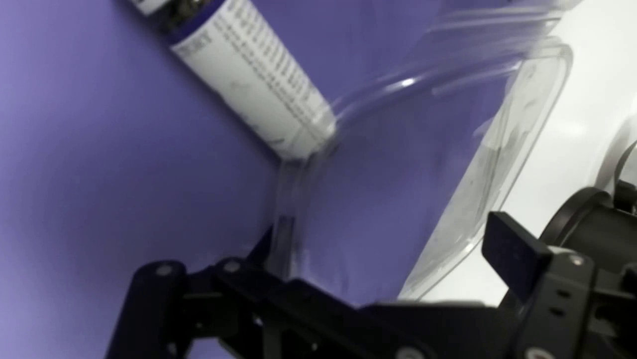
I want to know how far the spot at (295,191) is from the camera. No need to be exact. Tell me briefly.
Depth: 0.15 metres.
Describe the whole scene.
A clear plastic container or lid lies across a purple surface and a white area beside it. A tube-shaped item with a white printed label is near the top, and black gripper parts show along the bottom and right edges.
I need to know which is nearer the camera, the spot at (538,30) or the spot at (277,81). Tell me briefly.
Should be the spot at (277,81).
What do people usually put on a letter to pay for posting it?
A postage stamp
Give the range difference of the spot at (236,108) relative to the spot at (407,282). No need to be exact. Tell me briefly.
Just about -0.12 metres.
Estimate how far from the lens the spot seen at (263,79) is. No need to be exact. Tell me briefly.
Estimated at 0.10 metres.
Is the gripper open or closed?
It's open.
